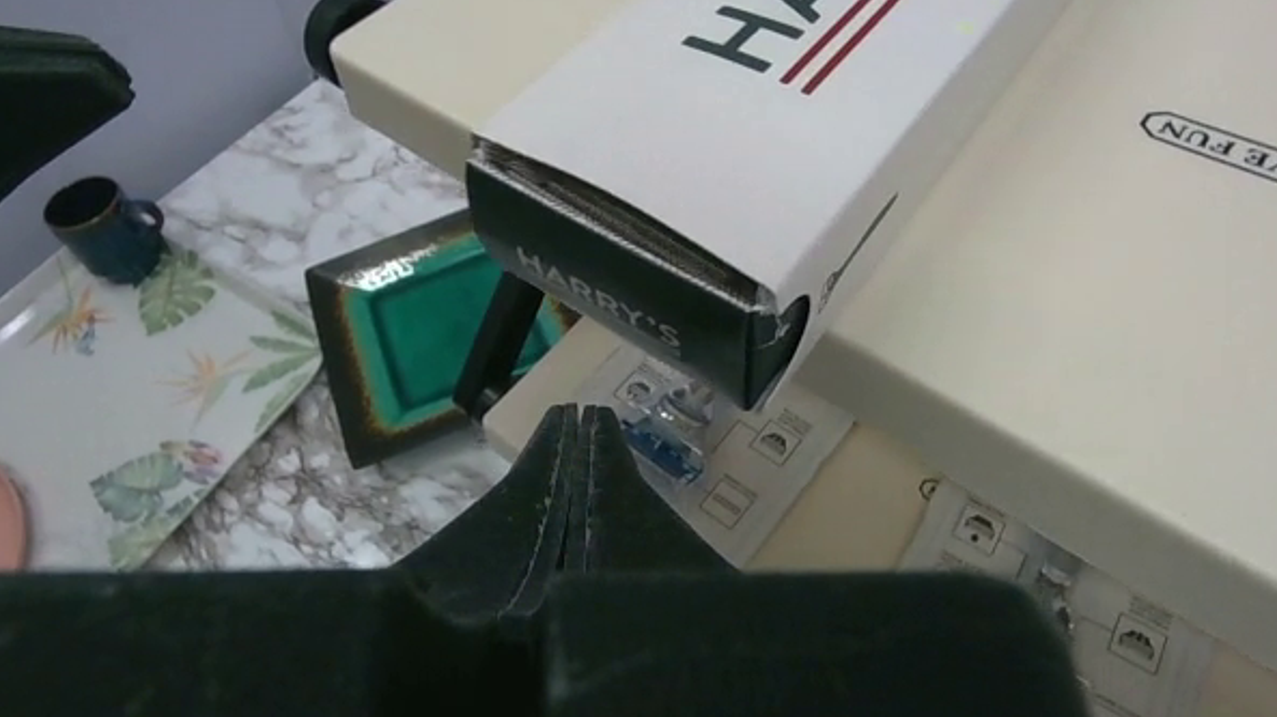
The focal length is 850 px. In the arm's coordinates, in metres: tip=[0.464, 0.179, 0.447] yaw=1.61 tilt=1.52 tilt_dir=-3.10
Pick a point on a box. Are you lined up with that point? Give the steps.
Box: at (709, 147)
Going straight down, the gripper lands at: (583, 426)
Error right in the picture ~ 0.023 m
Error up in the picture ~ 0.022 m
Picture right, in the arm's axes = (cos(yaw), sin(yaw)) = (cos(1.61), sin(1.61)) = (-0.039, 0.999)
Picture up, in the arm's axes = (-sin(yaw), cos(yaw)) = (-0.999, -0.039)
Move = error right * picture right + error up * picture up = 0.023 * (-0.039, 0.999) + 0.022 * (-0.999, -0.039) = (-0.023, 0.022) m
Goal = tip + move = (0.464, 0.179) + (-0.023, 0.022) = (0.441, 0.201) m
Length of the move = sqrt((-0.023)**2 + 0.022**2) = 0.032 m
Lined up (within 0.02 m)? 0.032 >= 0.02, so no
